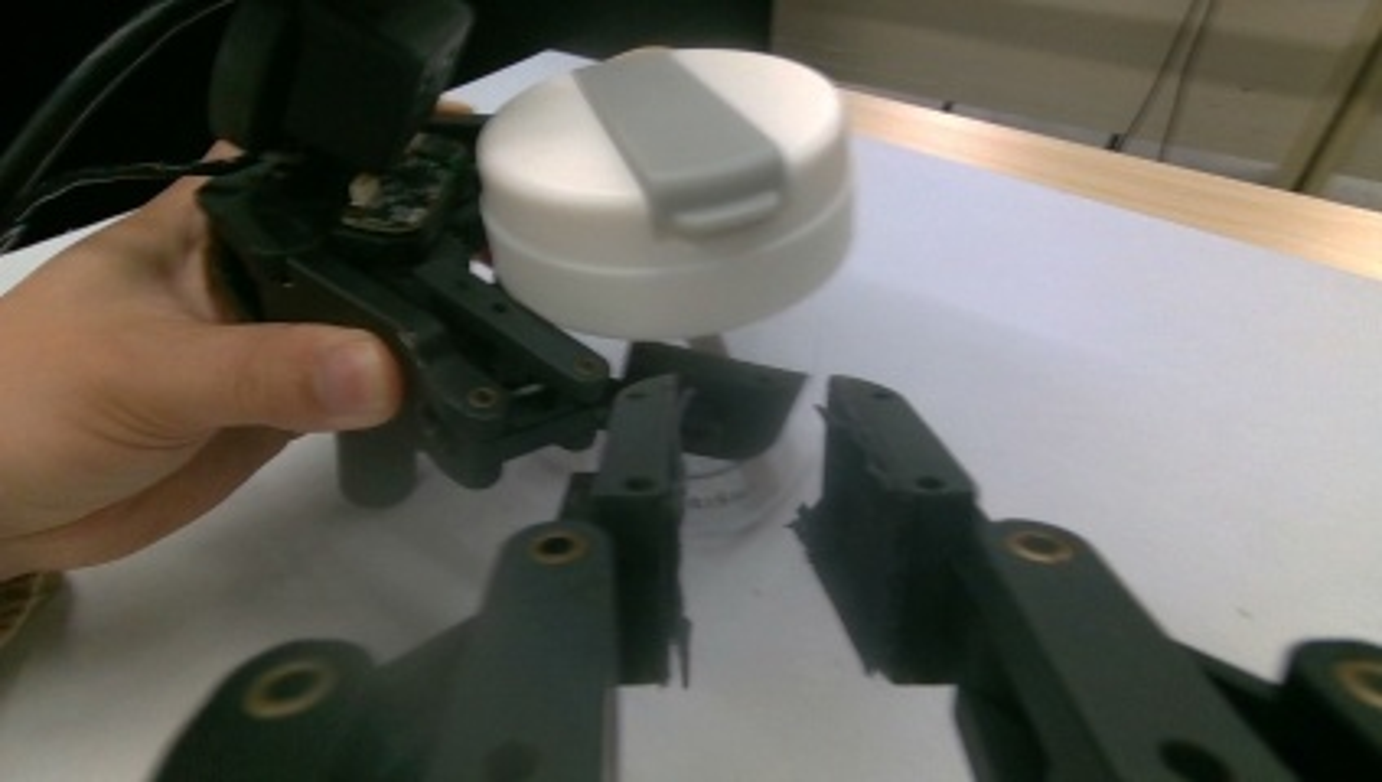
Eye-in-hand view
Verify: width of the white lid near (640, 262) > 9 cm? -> no
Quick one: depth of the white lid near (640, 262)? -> 12.9 cm
